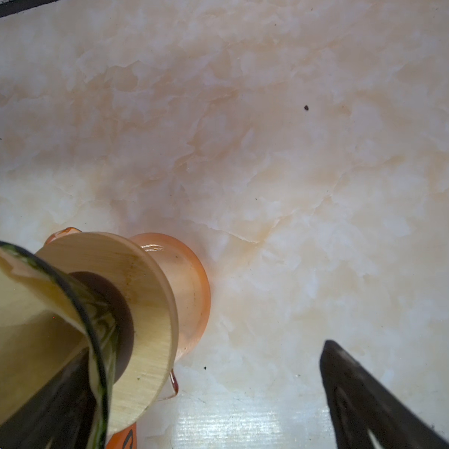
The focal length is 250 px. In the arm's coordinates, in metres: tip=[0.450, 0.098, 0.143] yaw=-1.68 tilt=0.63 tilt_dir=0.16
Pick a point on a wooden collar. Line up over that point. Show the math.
Wooden collar: pixel (147, 303)
Spot straight below the gripper: (233, 296)
Error right in the picture ~ -0.035 m
Error up in the picture ~ 0.011 m (measured parallel to the ground, though from here the point appears below the landing spot)
Picture right, in the arm's axes = (cos(yaw), sin(yaw)) = (cos(-1.68), sin(-1.68)) = (-0.109, -0.994)
Picture up, in the arm's axes = (-sin(yaw), cos(yaw)) = (0.994, -0.109)
Move = error right * picture right + error up * picture up = -0.035 * (-0.109, -0.994) + 0.011 * (0.994, -0.109) = (0.015, 0.034) m
Target = tip + move = (0.450, 0.098) + (0.015, 0.034) = (0.465, 0.132) m
Length of the move = sqrt(0.015**2 + 0.034**2) = 0.037 m
Lined up already (within 0.02 m)? 0.037 >= 0.02, so no
